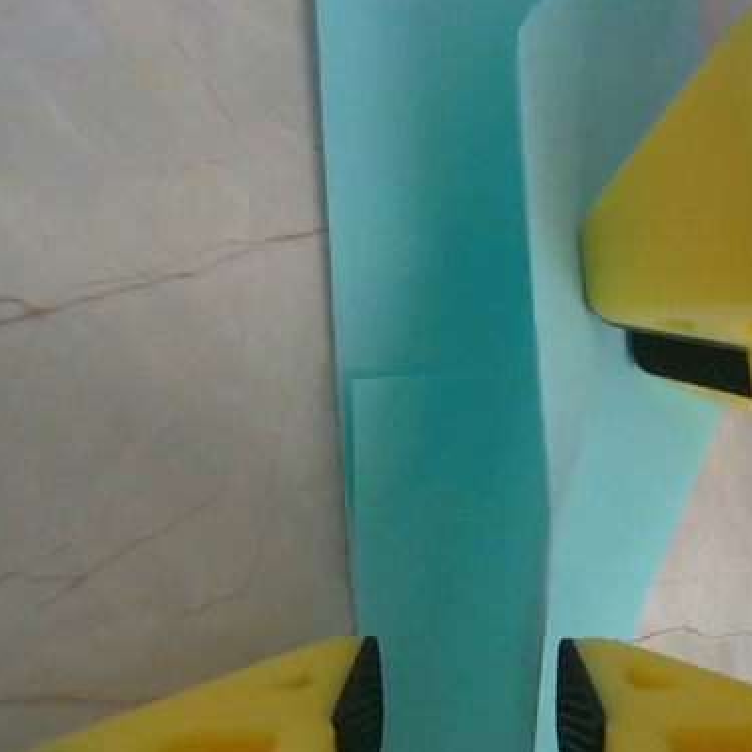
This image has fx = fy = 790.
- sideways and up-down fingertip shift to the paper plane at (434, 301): left: 0 cm and up: 3 cm
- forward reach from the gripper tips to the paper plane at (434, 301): 4 cm
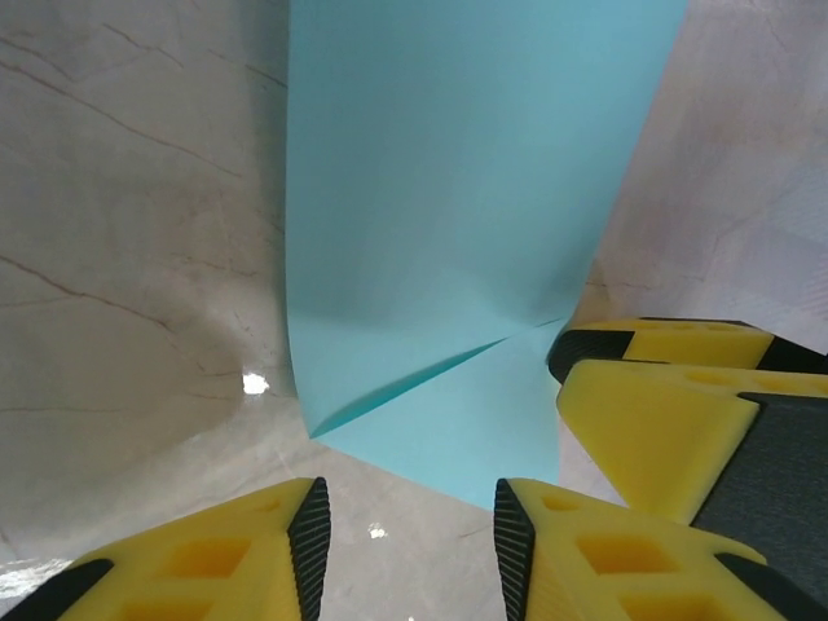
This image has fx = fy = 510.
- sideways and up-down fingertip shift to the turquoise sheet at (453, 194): right: 1 cm and up: 5 cm
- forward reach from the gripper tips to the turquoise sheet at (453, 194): 4 cm
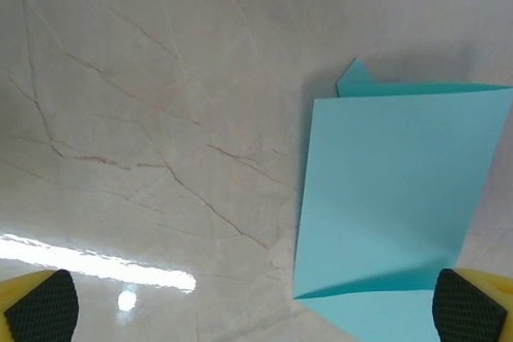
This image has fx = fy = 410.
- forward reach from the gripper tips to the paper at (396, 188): 9 cm
